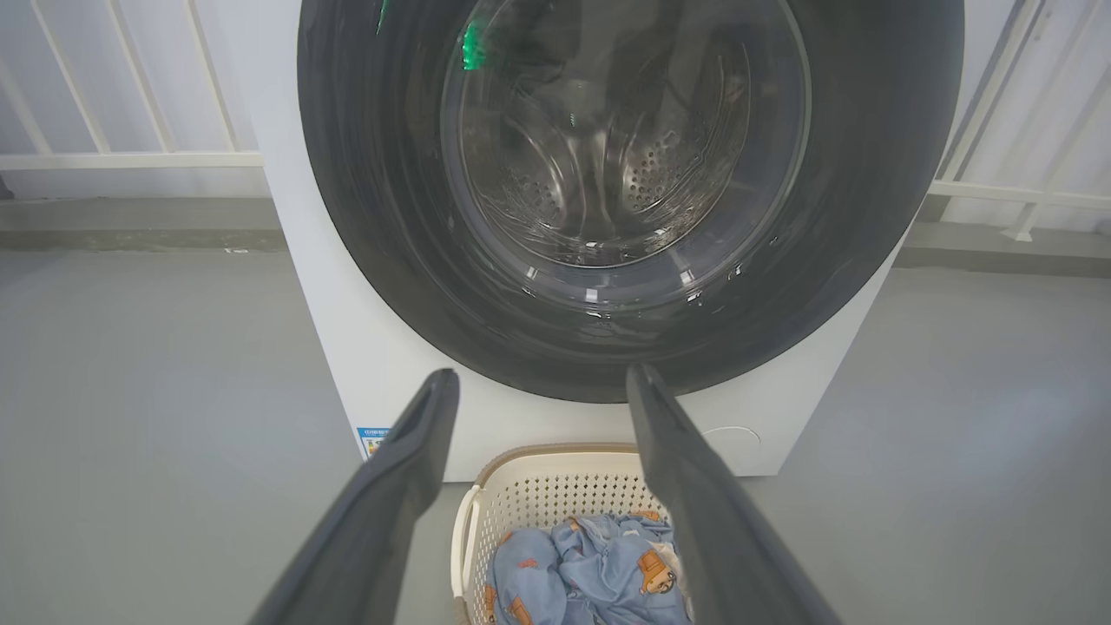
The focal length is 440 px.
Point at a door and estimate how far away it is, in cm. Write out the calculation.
Position in the image: (382, 173)
Edges: (324, 200), (920, 200)
Size in pixels = 920 − 324 = 596 px
Physical size ≈ 45.2 cm
Distance from the camera = focal length × physical size ÷ size in pixels = 440 × 45.2 ÷ 596 = 33.4 cm
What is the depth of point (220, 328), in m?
0.83
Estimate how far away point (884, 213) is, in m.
0.33
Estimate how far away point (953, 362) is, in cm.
84.2
